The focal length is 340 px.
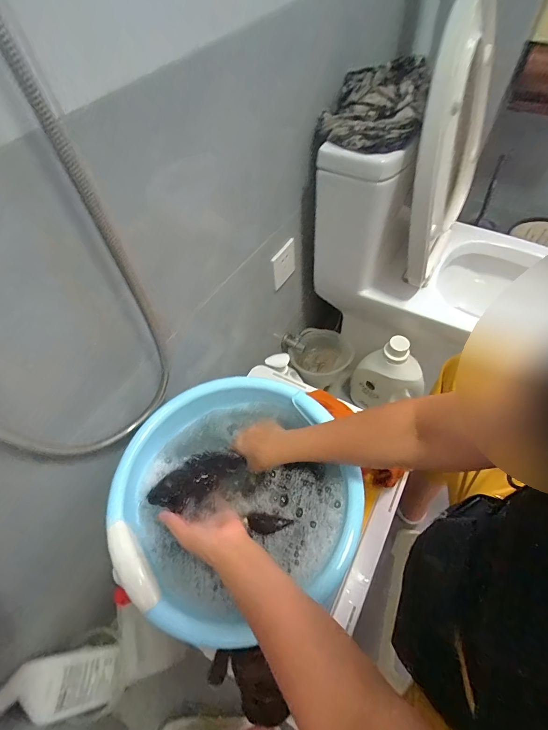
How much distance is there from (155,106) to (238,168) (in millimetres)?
187

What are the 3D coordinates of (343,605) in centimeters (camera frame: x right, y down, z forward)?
(10.6, 36.6, 51.4)

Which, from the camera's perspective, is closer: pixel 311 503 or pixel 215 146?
pixel 311 503

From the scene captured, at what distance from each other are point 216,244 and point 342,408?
51.3cm

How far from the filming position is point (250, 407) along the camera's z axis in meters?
0.585

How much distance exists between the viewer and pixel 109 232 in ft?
1.119

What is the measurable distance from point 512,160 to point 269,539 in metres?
1.233

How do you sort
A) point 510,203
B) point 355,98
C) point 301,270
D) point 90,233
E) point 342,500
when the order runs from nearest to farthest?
point 90,233, point 342,500, point 355,98, point 301,270, point 510,203

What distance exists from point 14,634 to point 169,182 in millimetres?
894

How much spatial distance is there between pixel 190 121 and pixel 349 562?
82.1 cm

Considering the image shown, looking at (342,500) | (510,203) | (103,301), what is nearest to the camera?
(103,301)

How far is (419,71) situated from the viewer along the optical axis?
581 millimetres

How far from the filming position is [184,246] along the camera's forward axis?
85.9 centimetres

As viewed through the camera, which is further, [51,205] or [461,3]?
[461,3]

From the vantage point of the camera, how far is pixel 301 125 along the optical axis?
2.167ft

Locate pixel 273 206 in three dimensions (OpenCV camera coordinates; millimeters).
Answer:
(-1, -353, 752)

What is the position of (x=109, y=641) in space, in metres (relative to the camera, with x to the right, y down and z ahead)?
(-0.338, 0.568, 0.693)

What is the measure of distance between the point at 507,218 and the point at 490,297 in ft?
1.519

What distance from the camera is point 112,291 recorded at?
0.417 m

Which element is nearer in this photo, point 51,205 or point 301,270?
point 51,205

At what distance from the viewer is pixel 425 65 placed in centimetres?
58.7

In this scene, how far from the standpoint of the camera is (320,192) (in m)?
0.675

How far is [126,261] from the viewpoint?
0.370 meters
